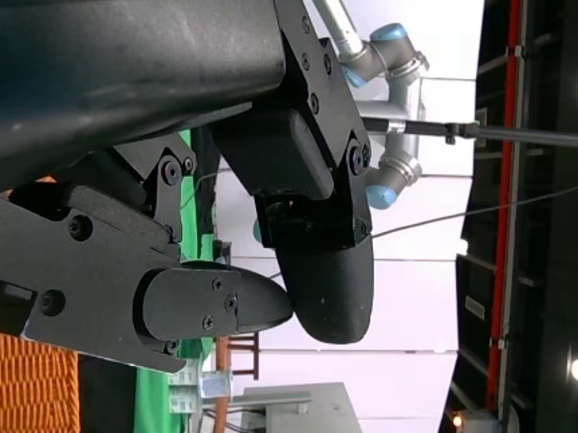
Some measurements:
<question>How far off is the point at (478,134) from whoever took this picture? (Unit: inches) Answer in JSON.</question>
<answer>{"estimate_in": 37.2}</answer>
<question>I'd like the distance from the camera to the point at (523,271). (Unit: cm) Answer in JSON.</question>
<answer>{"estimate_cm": 480.1}</answer>
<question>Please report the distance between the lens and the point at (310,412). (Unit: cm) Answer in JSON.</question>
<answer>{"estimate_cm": 158.2}</answer>
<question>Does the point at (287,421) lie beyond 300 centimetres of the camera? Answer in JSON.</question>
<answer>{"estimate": false}</answer>
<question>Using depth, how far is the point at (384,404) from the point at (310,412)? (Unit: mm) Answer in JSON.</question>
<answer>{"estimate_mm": 898}</answer>
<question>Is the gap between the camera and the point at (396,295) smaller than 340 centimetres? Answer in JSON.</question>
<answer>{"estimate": true}</answer>
